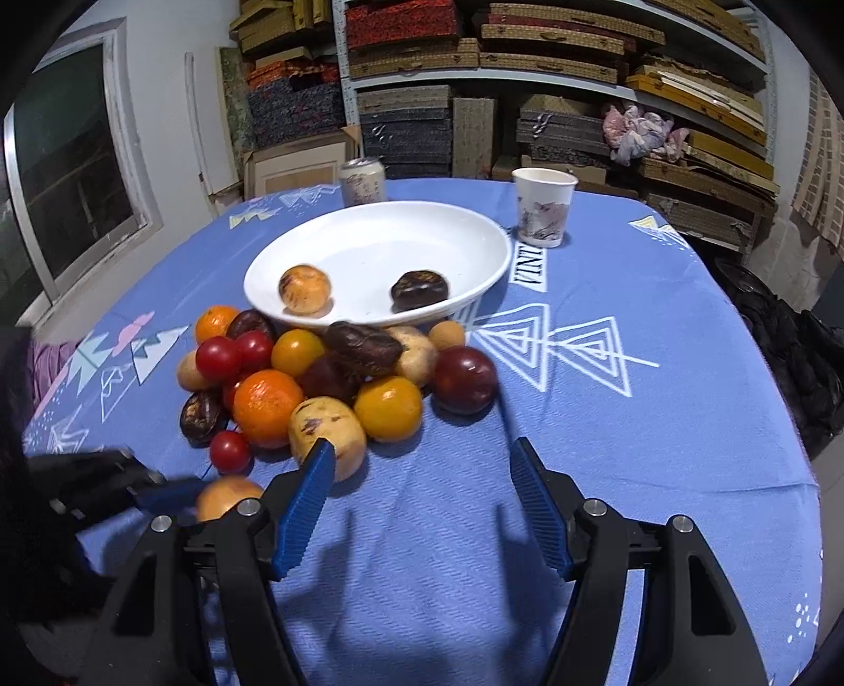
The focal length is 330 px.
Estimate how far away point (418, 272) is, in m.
0.254
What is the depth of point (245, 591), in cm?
4.6
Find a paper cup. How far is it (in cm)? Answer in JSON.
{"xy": [544, 214], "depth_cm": 31.3}
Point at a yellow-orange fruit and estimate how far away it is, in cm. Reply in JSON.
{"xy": [305, 289], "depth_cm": 23.6}
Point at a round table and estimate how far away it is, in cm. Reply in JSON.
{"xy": [660, 422], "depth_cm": 16.9}
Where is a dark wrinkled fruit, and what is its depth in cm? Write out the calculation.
Pixel: (420, 289)
Opposite edges: (390, 294), (447, 283)
Size in pixels = sqrt((447 - 390)**2 + (294 - 283)**2) = 58 px
Actual size ~ 4.4 cm
Distance from the camera = focal length * actual size / size in pixels = 330 * 4.4 / 58 = 25.0 cm
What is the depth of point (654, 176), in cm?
82.2
